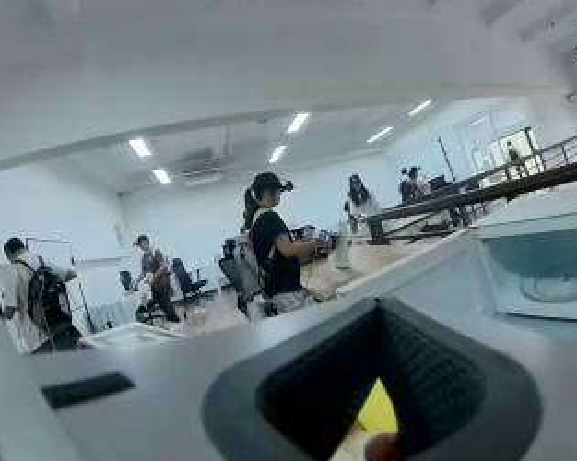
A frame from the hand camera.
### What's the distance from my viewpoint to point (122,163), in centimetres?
580.4 centimetres.

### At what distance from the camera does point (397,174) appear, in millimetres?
5236 millimetres.

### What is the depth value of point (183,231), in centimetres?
685.7 centimetres.

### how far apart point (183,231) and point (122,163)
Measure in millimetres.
2013 millimetres.

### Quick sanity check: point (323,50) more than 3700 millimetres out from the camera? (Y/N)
N.

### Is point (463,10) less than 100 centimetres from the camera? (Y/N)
N.

